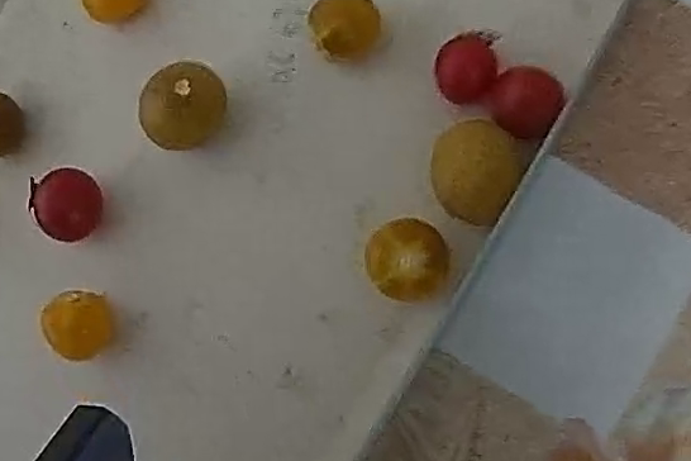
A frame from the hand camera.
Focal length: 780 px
For it to be horizontally centred in the picture, the small red fruit at pixel 65,200 would have to travel to the right.
The side of the image the small red fruit at pixel 65,200 must move toward to reach the yellow fruit at pixel 480,166 is the right.
